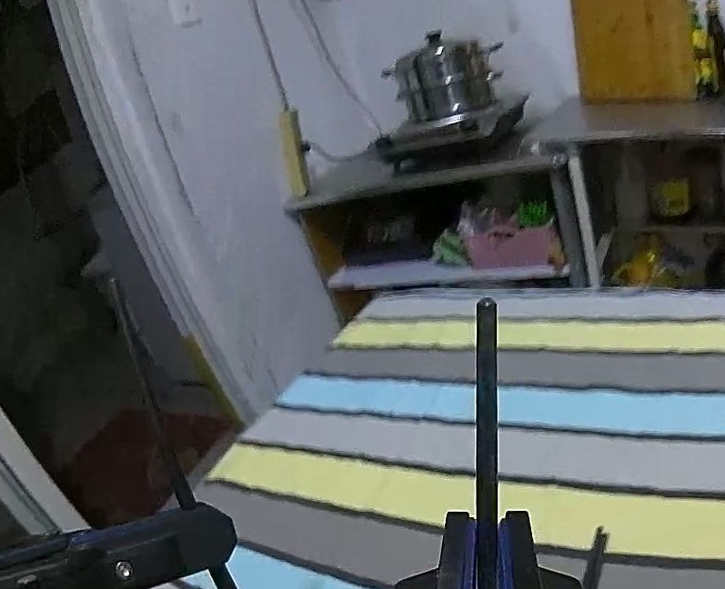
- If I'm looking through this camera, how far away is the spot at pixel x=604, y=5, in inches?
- Around 48.2 inches
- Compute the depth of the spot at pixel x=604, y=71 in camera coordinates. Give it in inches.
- Around 51.2 inches
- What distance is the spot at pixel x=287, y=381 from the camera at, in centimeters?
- Around 151.7 centimeters
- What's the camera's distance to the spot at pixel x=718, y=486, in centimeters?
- Around 27.5 centimeters
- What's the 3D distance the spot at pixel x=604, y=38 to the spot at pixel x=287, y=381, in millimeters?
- Around 1246 millimeters
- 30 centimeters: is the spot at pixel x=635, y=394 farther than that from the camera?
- Yep
